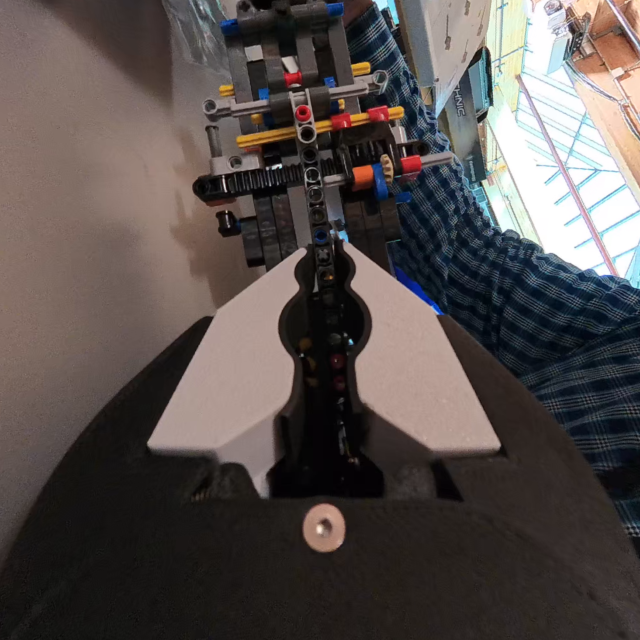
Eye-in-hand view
### What distance separates the surface at (523, 368) from the camera? Round it.
Approximately 15 inches.

### How far is the surface at (30, 340) from where the picture was taken? Round it.
Approximately 4 inches.

### Measure the surface at (92, 65) to the surface at (216, 82), straight line. Round it.
Approximately 5 inches.

